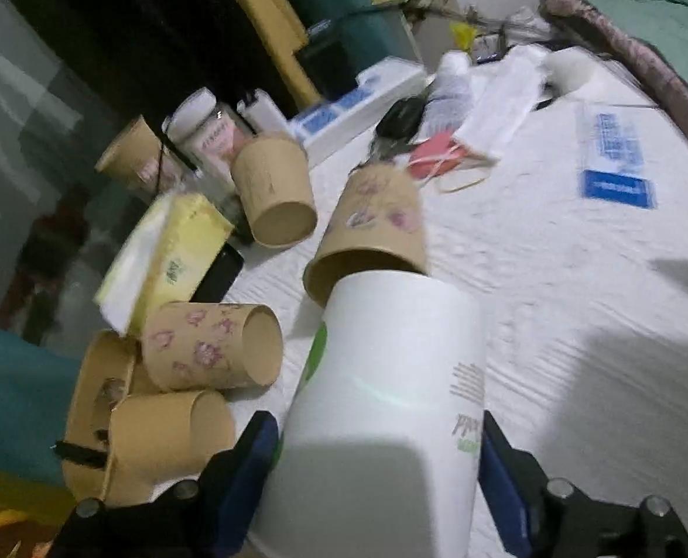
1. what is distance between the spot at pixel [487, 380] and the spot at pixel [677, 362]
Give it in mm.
117
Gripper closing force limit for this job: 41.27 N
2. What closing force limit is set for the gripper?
The gripper's closing force limit is 41.27 N.
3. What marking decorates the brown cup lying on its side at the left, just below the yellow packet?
Pinkish-purple flower-like prints
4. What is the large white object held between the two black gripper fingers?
A paper cup
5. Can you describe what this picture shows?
A gripper holds an upside-down cup over a cluttered white-covered surface with several brown cups, a yellow packet, bottles and other small items.
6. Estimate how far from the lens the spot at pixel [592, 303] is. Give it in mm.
172
